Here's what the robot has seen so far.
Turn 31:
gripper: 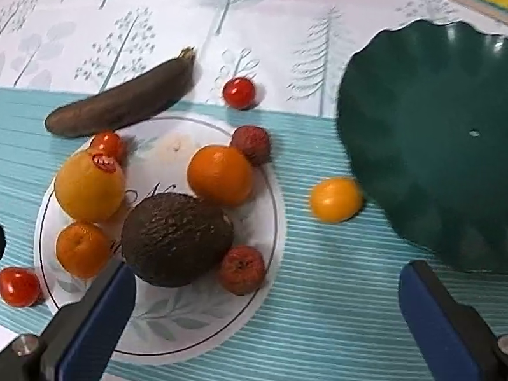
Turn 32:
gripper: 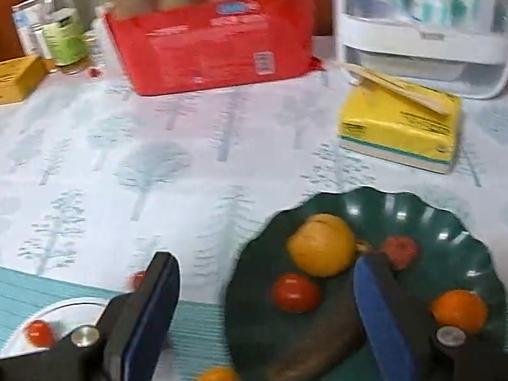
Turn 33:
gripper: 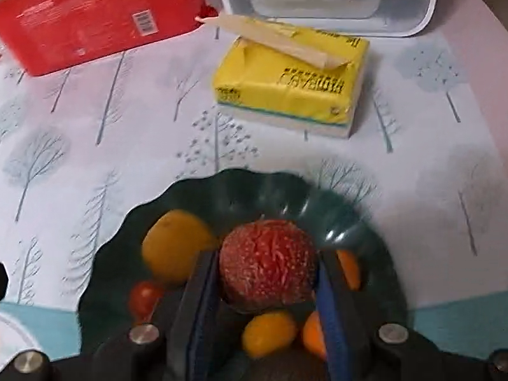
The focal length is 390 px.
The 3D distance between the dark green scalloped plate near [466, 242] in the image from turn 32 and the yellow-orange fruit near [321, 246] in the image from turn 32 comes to 5 in.
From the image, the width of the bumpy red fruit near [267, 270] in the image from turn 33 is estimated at 1 in.
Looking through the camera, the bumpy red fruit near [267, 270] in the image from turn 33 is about 4 in away.
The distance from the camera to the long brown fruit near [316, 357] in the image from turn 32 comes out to 10 in.
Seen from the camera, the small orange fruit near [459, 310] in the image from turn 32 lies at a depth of 10 in.
